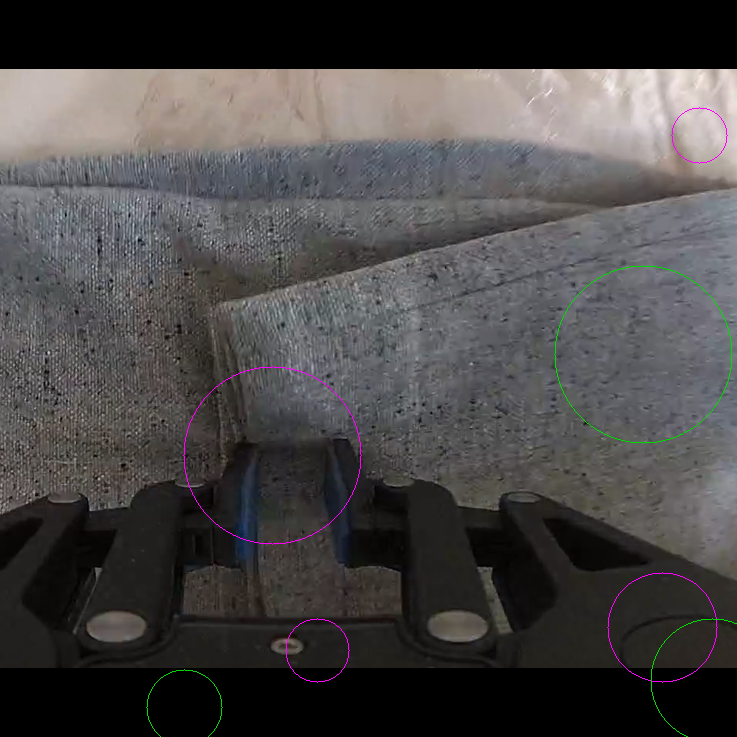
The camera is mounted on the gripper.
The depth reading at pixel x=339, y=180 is 0.17 meters.
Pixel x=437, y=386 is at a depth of 0.15 meters.
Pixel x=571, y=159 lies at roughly 0.19 meters from the camera.
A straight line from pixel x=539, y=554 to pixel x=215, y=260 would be 0.11 meters long.
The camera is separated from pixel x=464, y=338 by 0.15 meters.
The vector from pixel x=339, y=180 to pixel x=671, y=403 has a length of 0.13 meters.
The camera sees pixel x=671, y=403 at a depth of 0.17 meters.
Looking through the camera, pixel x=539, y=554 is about 0.08 meters away.
